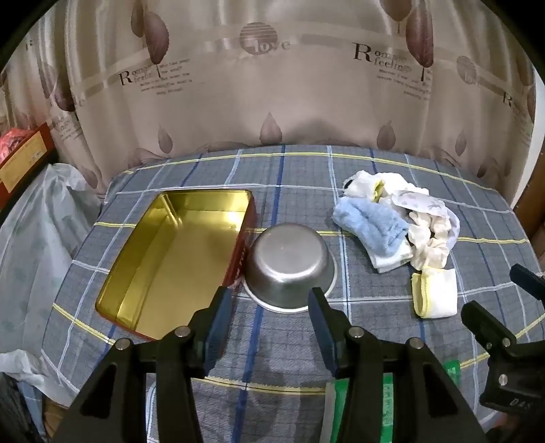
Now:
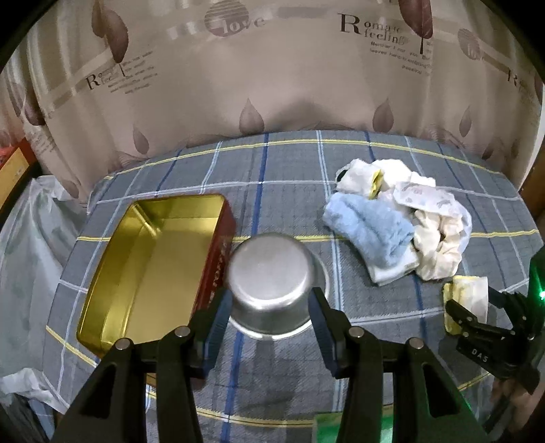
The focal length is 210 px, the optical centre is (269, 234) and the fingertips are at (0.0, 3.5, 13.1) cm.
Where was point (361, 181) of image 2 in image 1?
[365, 188]
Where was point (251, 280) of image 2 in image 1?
[275, 258]
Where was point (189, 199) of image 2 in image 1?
[216, 194]
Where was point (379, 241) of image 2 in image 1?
[380, 233]
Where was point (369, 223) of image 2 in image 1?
[371, 219]
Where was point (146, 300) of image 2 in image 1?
[165, 283]
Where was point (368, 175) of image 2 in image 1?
[371, 183]
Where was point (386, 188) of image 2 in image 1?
[386, 195]
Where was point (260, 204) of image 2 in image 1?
[278, 203]
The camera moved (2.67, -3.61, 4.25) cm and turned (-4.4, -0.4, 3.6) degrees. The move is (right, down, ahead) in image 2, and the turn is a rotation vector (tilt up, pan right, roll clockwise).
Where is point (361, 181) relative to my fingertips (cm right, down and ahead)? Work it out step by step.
Same point in image 1: (365, 188)
Lens distortion: small
Corrected for the turn = (365, 188) rotated by (4.4, 0.4, -3.6) degrees = (365, 164)
Disparity in y = 164 - 181 = -17 px
Pixels from centre = 164 - 234 = -70 px
Depth = (focal length · move down - pixels from centre · move ahead) / disparity = (210 · (-3.61) - (-70) · 4.25) / (-17) = (-758.1 - (-297.5)) / (-17) = -460.6 / (-17) = 27.1 cm
Right of the camera ≈ 13.2 cm
Down from the camera ≈ -7.6 cm
Offset = (right, down, depth) - fingertips = (13.2, -7.6, 27.1) - (0.0, 3.5, 13.1) = (13.2, -11.1, 14.0) cm
Would closing now pinch that exact spot? no
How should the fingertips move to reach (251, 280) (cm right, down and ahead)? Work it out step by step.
Same point in image 1: (275, 258)
Lens distortion: small
Corrected for the turn = (275, 258) rotated by (4.4, 0.4, -3.6) degrees = (277, 241)
Disparity in y = 241 - 280 = -39 px
Pixels from centre = 241 - 234 = 7 px
Depth = (focal length · move down - pixels from centre · move ahead) / disparity = (210 · (-3.61) - 7 · 4.25) / (-39) = (-758.1 - 29.75) / (-39) = -787.85 / (-39) = 20.2 cm
Right of the camera = (x - centre x) · depth / focal length = (251 - 269) · 20.2 / 210 = -1.7 cm
Down from the camera = (y - centre y) · depth / focal length = (280 - 234) · 20.2 / 210 = 4.4 cm
Offset = (right, down, depth) - fingertips = (-1.7, 4.4, 20.2) - (0.0, 3.5, 13.1) = (-1.7, 0.9, 7.1) cm
Would closing now pinch that exact spot? no
